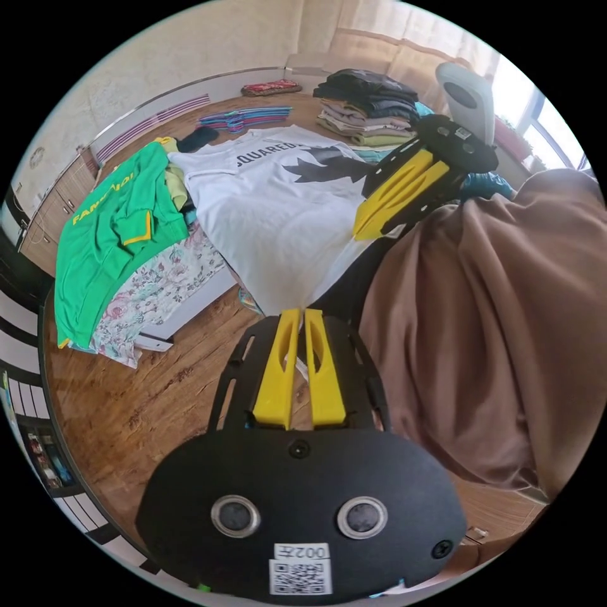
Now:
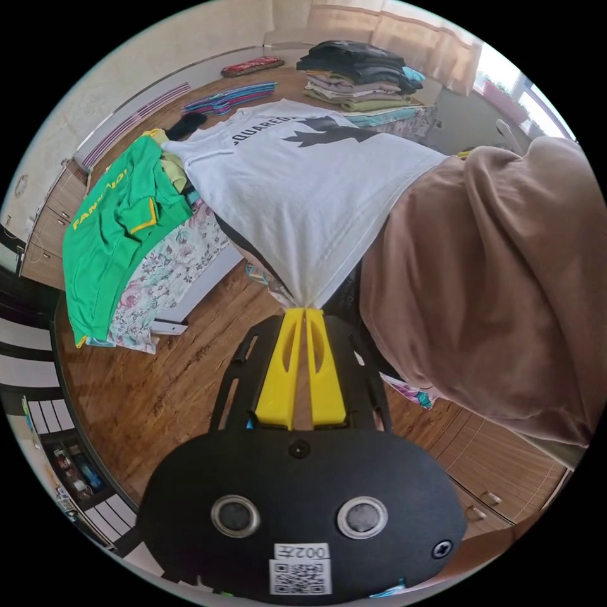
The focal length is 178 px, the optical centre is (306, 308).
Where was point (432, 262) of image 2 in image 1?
[438, 330]
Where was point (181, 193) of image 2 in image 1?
[180, 211]
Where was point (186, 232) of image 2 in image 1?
[181, 252]
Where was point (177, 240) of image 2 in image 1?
[171, 258]
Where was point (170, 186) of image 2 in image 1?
[169, 201]
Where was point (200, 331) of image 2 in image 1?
[185, 351]
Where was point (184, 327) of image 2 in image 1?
[170, 344]
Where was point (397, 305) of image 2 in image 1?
[394, 372]
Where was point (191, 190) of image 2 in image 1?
[190, 209]
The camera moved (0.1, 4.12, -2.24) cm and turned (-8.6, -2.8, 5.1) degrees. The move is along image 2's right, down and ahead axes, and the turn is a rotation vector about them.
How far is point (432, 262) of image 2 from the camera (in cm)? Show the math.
Match in image 1: (438, 330)
Lens distortion: too large to triangulate
Depth ≈ 17.8 cm
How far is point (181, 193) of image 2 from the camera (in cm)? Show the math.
Match in image 1: (180, 211)
Lens distortion: too large to triangulate
Depth ≈ 42.2 cm
